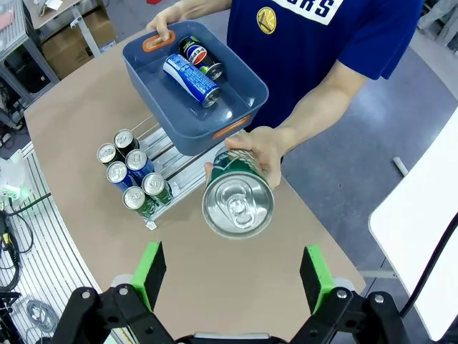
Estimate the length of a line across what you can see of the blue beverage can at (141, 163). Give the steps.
Physical size ≈ 4.9 cm
Edge pixels: (131, 171), (148, 158)
Size in the image = sqrt((148 - 131)^2 + (171 - 158)^2) = 21 px
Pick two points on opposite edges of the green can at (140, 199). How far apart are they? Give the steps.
Physical size ≈ 4.3 cm
Edge pixels: (134, 210), (144, 193)
Size in the image = sqrt((144 - 134)^2 + (210 - 193)^2) = 20 px
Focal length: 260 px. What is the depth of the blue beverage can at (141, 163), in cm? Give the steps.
Distance from the camera = focal length * physical size / size in the image = 260 * 4.9 / 21 = 60.7 cm
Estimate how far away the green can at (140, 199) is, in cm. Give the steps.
Distance from the camera = focal length * physical size / size in the image = 260 * 4.3 / 20 = 55.9 cm
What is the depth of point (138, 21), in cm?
201.1
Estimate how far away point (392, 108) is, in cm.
187.5
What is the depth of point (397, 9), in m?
0.311
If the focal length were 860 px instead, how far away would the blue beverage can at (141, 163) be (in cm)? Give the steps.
Distance from the camera = focal length * physical size / size in the image = 860 * 4.9 / 21 = 200.7 cm
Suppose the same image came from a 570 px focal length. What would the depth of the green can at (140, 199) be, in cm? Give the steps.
Distance from the camera = focal length * physical size / size in the image = 570 * 4.3 / 20 = 122.5 cm
